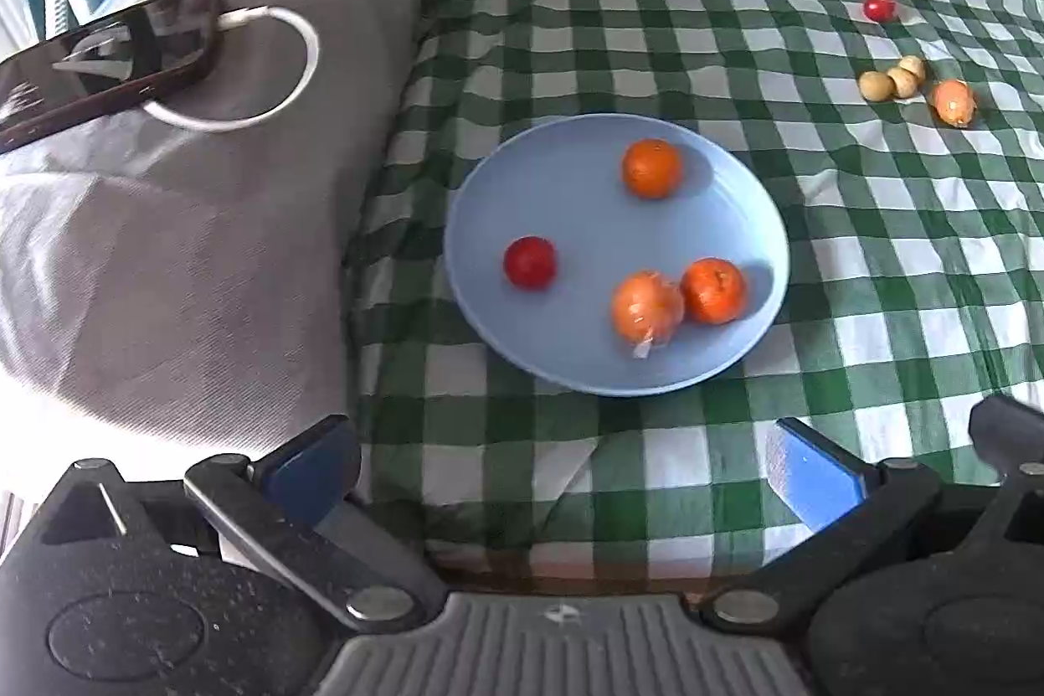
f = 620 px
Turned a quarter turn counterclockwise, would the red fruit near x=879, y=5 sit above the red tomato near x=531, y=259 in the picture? yes
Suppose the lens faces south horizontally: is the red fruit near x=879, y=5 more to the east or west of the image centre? west
